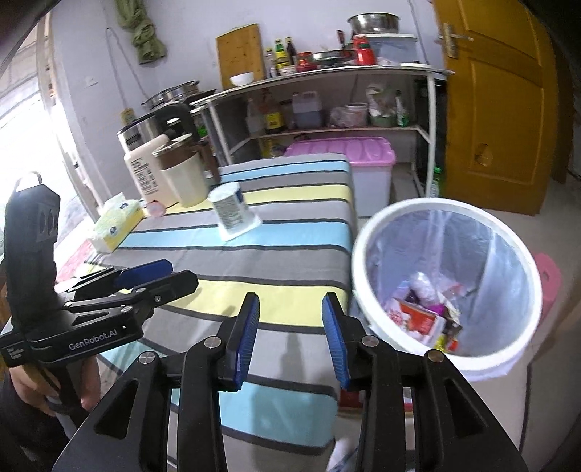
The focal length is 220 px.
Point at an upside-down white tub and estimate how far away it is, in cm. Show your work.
Pixel: (231, 208)
Endpoints: (219, 186), (243, 234)
Apparent size = sqrt((243 - 219)^2 + (234 - 186)^2) = 54 px
True size: about 7.8 cm
Distance from the camera = focal length * true size / apparent size = 220 * 7.8 / 54 = 31.8 cm
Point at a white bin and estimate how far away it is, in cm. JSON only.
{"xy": [436, 203], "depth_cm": 26.7}
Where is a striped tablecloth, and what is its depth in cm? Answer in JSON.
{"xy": [291, 261], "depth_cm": 25.2}
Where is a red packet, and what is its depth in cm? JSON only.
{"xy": [418, 316], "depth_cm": 21.8}
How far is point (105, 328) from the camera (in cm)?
8.3
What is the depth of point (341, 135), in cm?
115.6
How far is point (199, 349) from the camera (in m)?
0.072
